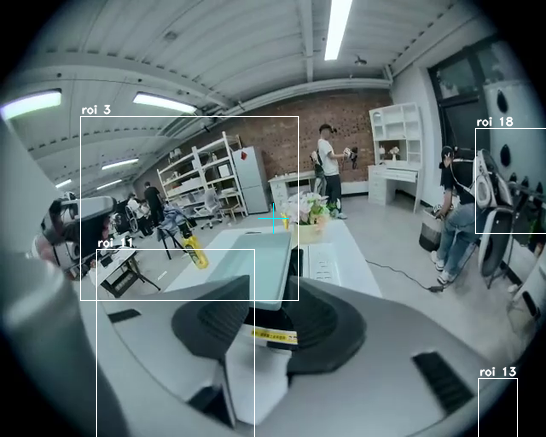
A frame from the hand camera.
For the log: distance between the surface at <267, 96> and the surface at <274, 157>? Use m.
about 1.39 meters
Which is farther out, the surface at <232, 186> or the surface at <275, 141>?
the surface at <232, 186>
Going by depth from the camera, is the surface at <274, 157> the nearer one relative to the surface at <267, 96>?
nope
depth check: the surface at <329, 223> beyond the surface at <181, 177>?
nope
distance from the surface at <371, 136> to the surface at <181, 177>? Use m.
about 5.26 meters
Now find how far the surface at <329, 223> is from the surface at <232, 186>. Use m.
about 3.38 meters
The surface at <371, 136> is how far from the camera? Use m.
about 2.23 meters
